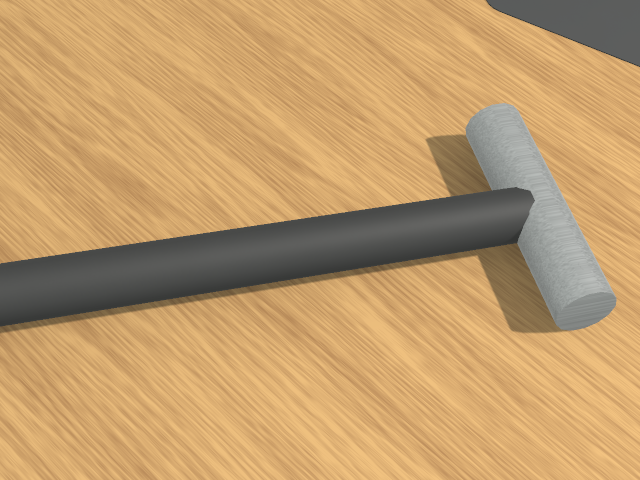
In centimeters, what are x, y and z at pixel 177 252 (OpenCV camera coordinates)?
(-5.7, 0.5, 45.4)

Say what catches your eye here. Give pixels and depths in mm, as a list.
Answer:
- hammer (342, 244): 469 mm

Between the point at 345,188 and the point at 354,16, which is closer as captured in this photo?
the point at 345,188

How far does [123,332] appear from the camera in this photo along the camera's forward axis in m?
0.458

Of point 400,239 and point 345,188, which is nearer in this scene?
point 400,239

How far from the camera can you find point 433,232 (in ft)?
1.571

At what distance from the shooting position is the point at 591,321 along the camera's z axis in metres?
0.479

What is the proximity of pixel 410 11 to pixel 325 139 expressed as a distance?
10.8 centimetres

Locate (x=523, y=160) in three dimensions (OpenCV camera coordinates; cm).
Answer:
(9.0, -3.5, 50.4)

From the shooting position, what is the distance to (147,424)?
17.05 inches

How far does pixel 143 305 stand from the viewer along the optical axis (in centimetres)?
46.7

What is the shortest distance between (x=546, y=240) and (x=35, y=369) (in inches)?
8.48

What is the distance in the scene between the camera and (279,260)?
46.3 centimetres

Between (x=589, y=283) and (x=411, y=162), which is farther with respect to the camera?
(x=411, y=162)

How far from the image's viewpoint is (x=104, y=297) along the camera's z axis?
44.7cm

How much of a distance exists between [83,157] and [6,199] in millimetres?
40

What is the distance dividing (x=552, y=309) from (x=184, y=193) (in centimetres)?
16.8

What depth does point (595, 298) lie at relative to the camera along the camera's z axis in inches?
18.30
